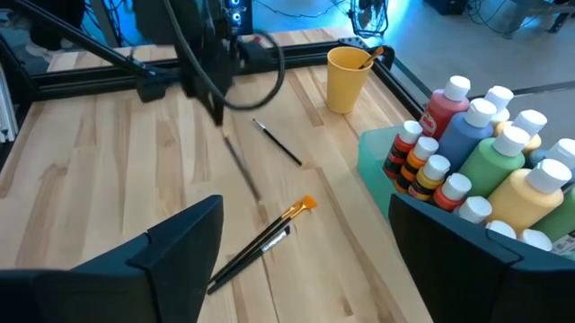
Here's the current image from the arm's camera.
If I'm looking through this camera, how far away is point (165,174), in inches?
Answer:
Around 18.3 in.
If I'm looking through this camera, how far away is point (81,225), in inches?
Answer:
Around 15.8 in.
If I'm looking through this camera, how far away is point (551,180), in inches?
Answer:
Around 11.2 in.
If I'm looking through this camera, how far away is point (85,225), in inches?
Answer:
Around 15.8 in.
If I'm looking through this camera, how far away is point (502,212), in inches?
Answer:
Around 12.5 in.
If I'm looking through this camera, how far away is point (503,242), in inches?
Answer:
Around 2.7 in.
